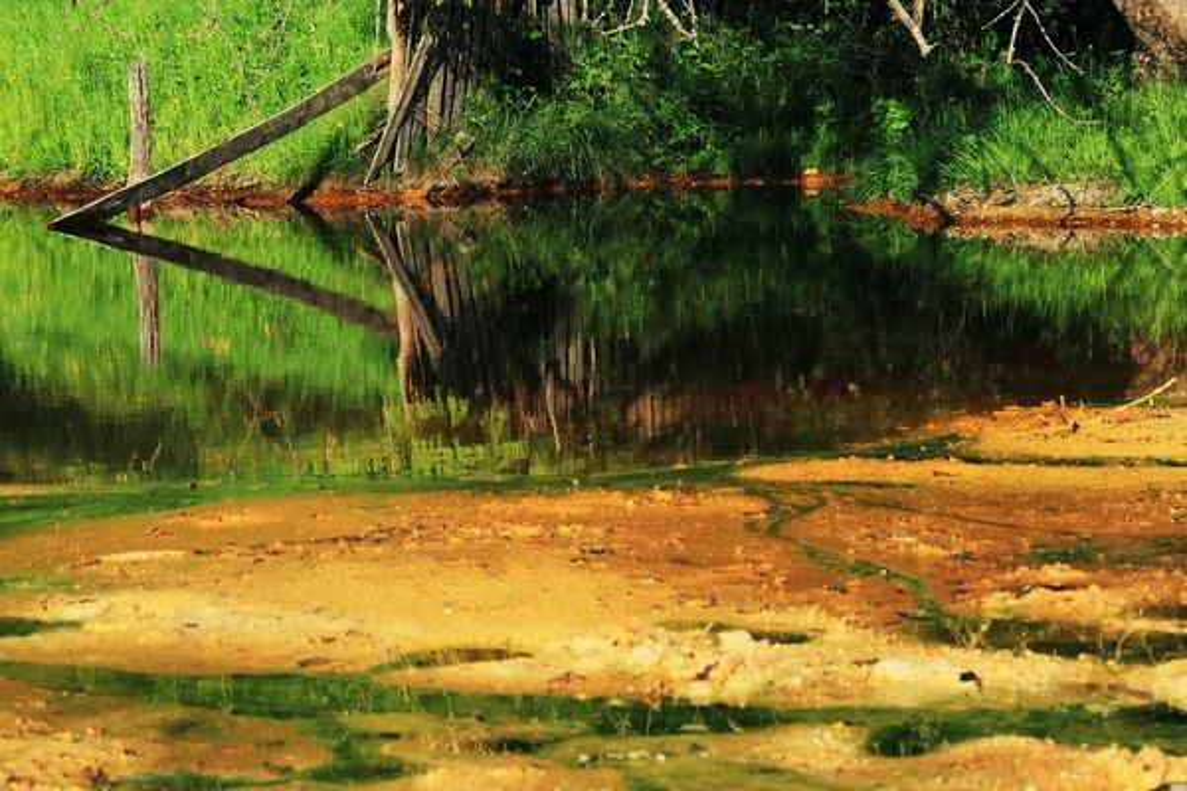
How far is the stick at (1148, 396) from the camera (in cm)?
1029.7
